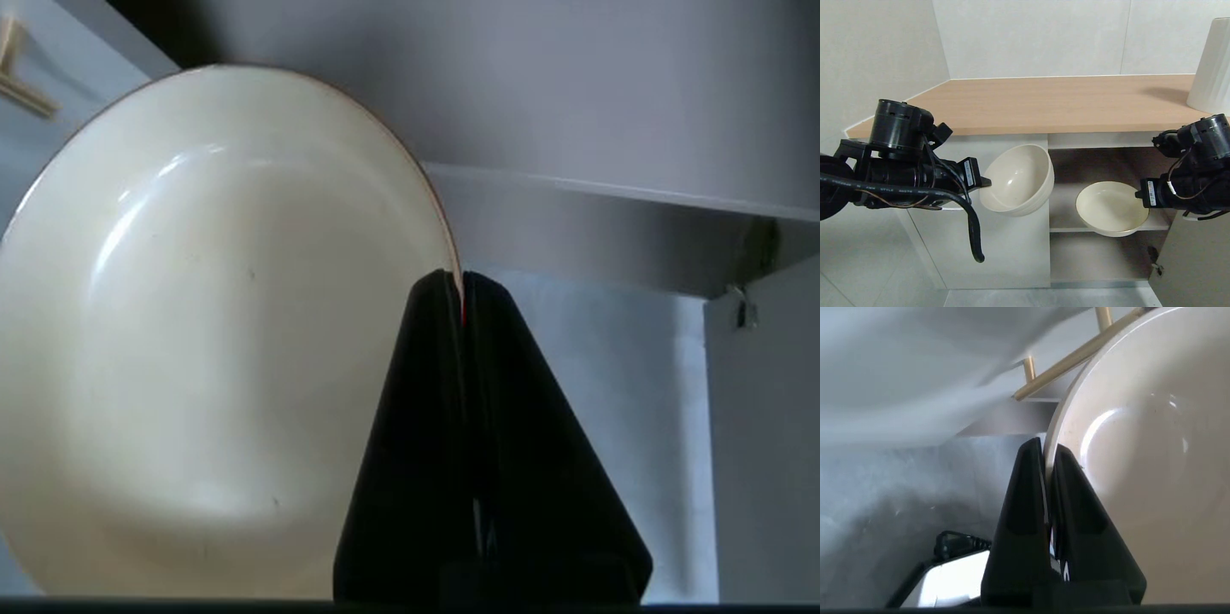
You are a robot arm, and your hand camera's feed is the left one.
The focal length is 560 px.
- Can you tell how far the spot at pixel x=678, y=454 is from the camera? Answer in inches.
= 28.0
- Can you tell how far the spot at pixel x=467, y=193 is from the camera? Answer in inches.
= 26.0
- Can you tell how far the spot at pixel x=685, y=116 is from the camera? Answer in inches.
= 14.3
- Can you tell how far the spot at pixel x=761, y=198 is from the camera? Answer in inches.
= 13.7
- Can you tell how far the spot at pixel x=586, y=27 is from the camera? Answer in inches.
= 15.0
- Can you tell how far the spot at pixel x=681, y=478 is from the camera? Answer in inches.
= 28.0
